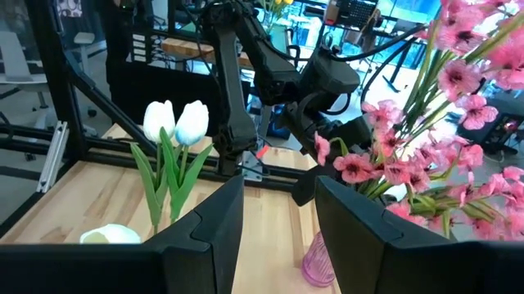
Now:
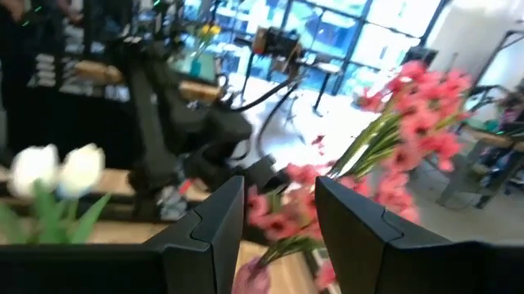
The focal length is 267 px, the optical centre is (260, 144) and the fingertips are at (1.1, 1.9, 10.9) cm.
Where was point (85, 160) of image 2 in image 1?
[198, 112]
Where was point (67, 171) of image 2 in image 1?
[183, 122]
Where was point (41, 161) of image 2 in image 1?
[164, 112]
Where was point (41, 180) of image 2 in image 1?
[164, 128]
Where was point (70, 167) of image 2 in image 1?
[185, 118]
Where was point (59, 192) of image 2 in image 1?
[176, 139]
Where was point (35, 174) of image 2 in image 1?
[159, 123]
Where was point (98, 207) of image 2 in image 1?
[204, 156]
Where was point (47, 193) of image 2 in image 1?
[169, 138]
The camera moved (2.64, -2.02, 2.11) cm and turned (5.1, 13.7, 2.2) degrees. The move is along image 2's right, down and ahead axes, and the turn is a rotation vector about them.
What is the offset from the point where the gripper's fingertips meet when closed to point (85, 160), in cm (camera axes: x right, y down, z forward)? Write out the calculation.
Same point in image 1: (198, 112)
Lens distortion: small
Corrected for the turn = (198, 112) rotated by (-5.1, -13.7, -2.2) degrees = (125, 138)
Shift in x = 125 − 85 = 40 px
Pixels from centre = 125 − 260 = -135 px
Depth = (focal length × move right − pixels from centre × move ahead) / shift = (267 × 2.64 − (-135) × 2.11) / 40 = (704.88 − (-284.85)) / 40 = 989.73 / 40 = 24.7 cm
Right of the camera ≈ -16.4 cm
Down from the camera ≈ 1.5 cm
From the fingertips = (right, down, depth) − fingertips = (-16.4, 1.5, 24.7) − (1.1, 1.9, 10.9) = (-17.5, -0.4, 13.8) cm
Between the fingers? no
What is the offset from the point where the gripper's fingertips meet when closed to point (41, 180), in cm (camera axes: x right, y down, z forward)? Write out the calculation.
Same point in image 1: (164, 128)
Lens distortion: too large to triangulate
Estimated depth ≈ 23.5 cm
Right of the camera ≈ -19.6 cm
Down from the camera ≈ 3.2 cm
From the fingertips = (right, down, depth) − fingertips = (-19.6, 3.2, 23.5) − (1.1, 1.9, 10.9) = (-20.7, 1.3, 12.6) cm
Between the fingers? no
